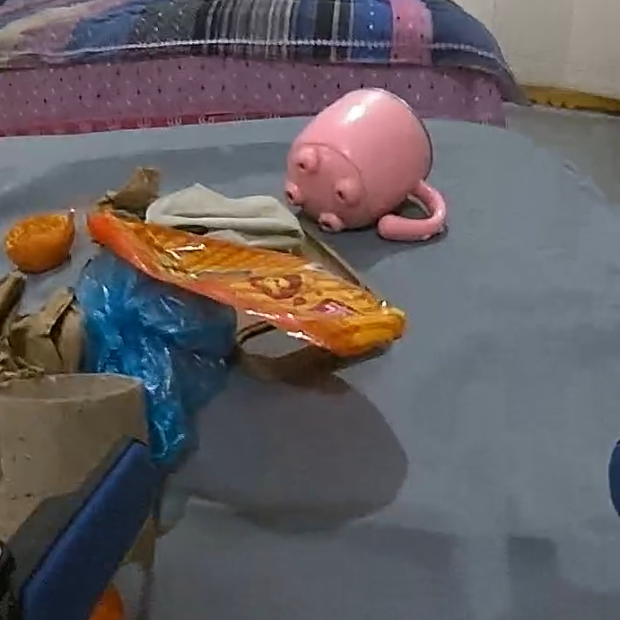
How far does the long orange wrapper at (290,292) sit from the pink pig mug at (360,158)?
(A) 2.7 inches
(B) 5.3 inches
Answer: B
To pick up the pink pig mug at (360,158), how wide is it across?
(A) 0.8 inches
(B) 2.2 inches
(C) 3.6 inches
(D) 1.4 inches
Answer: C
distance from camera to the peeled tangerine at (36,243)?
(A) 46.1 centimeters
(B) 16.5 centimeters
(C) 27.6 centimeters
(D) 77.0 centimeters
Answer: C
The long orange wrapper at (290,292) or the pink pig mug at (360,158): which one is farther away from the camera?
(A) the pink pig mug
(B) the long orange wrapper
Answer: A
